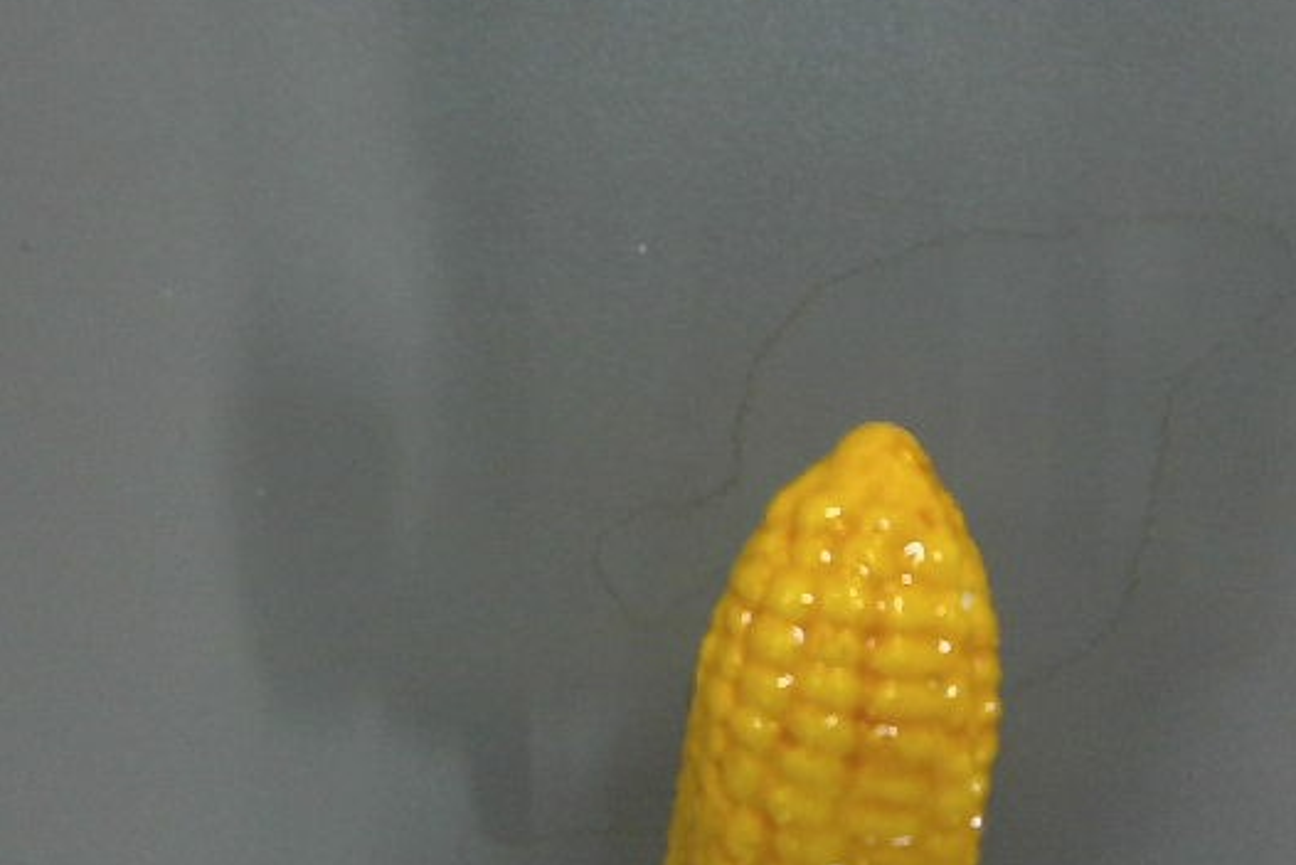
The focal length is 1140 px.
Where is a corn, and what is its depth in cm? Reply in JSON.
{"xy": [841, 735], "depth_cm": 12.9}
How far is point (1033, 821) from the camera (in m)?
0.17
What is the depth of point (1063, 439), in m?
0.17
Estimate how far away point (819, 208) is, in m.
0.17
